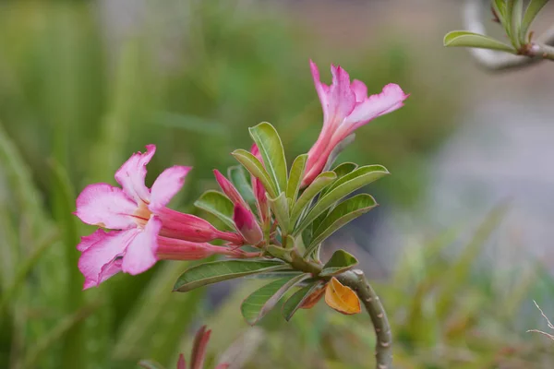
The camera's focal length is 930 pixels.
From the viewpoint of this photo, the glossy green leaf located at (223, 272) is 37cm away.
Point (158, 192) appears at a camera distance of 34cm.
Point (310, 275) lies at roughly 38cm from the camera.
The distance separating the pink petal located at (376, 106) and the glossy green leaf located at (223, 272) is roughly 9cm.
The depth of the pink petal located at (376, 106) is 37cm.
